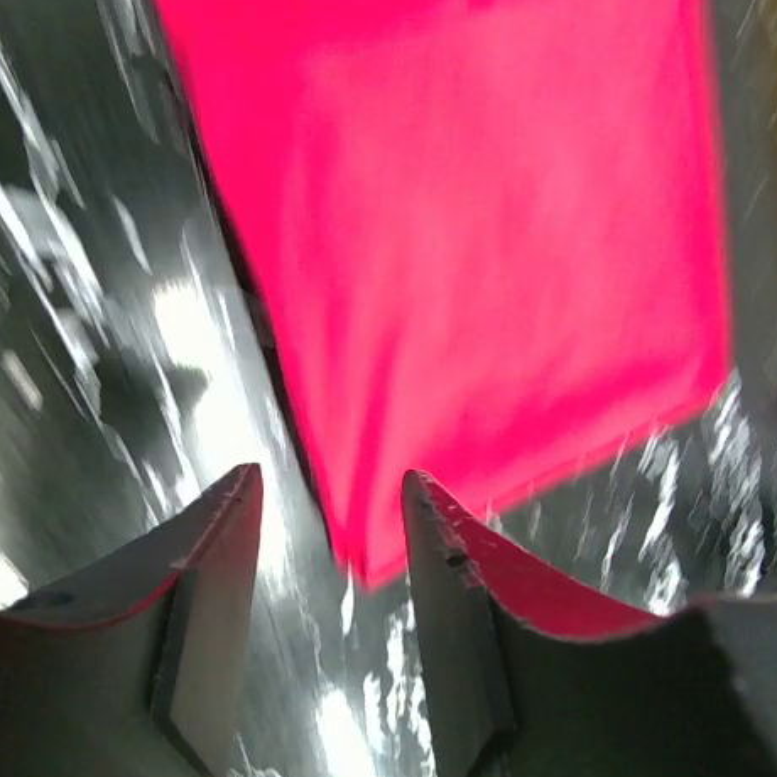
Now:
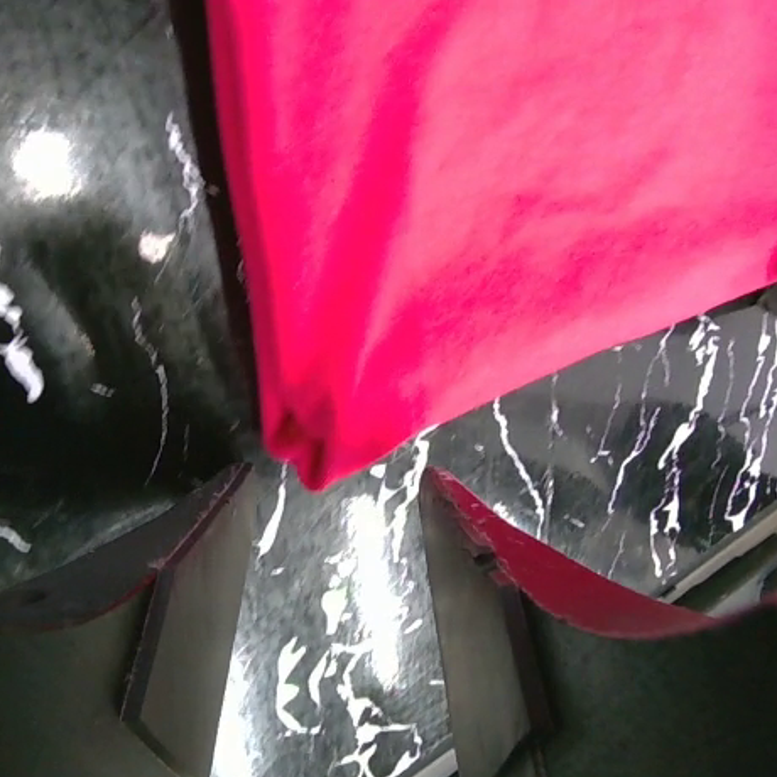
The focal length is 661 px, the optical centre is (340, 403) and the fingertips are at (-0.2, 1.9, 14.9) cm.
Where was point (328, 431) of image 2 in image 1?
[365, 544]
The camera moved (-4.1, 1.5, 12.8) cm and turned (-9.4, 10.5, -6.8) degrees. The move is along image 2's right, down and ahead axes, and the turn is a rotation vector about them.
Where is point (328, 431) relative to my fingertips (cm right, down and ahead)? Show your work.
In image 1: (365, 544)
Lens distortion: small
Corrected for the turn = (365, 544) rotated by (9.4, -10.5, 6.8) degrees = (234, 429)
Shift in x = 234 - 328 = -94 px
Pixels from centre = 234 - 340 = -106 px
Depth = (focal length * move right - pixels from centre * move ahead) / shift = (661 * (-4.1) - (-106) * 12.8) / (-94) = (-2710.1 - (-1356.8)) / (-94) = -1353.3 / (-94) = 14.4 cm
Right of the camera = (x - centre x) * depth / focal length = (328 - 340) * 14.4 / 661 = -0.3 cm
Down from the camera = (y - centre y) * depth / focal length = (431 - 403) * 14.4 / 661 = 0.6 cm
Offset = (right, down, depth) - fingertips = (-0.3, 0.6, 14.4) - (-0.2, 1.9, 14.9) = (-0.1, -1.3, -0.5) cm
If I closed now, would that point be between the fingertips? maybe
